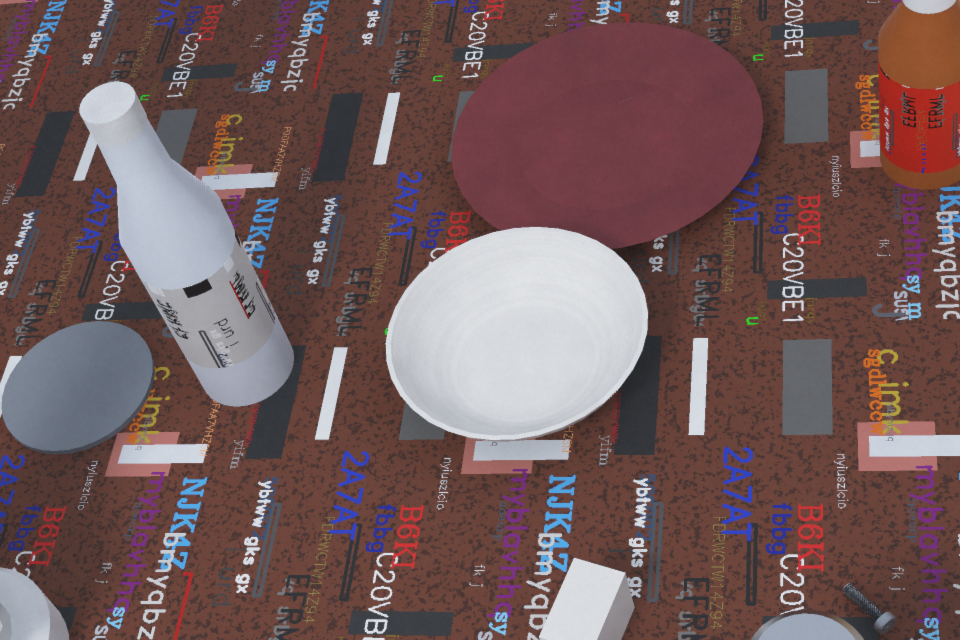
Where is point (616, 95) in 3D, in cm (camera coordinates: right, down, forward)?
(9.1, -15.0, 108.2)

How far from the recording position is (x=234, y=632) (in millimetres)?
892

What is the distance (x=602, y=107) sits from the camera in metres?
1.08

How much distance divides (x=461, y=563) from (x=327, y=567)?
7.7 cm

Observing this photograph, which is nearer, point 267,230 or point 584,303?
point 584,303

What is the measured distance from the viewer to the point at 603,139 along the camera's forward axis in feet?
3.48

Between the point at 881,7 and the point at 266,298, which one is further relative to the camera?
the point at 881,7

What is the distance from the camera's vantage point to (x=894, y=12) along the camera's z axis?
91.8cm

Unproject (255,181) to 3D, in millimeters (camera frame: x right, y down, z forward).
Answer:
(-153, -95, 1107)

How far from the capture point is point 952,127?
944 mm

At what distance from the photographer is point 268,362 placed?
97.2cm

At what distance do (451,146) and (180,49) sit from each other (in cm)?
25.2

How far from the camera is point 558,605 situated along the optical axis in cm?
82.0

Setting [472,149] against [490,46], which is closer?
[472,149]

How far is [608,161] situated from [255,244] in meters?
0.24

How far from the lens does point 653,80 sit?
1.08 m

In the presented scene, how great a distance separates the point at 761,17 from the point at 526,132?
18.3cm
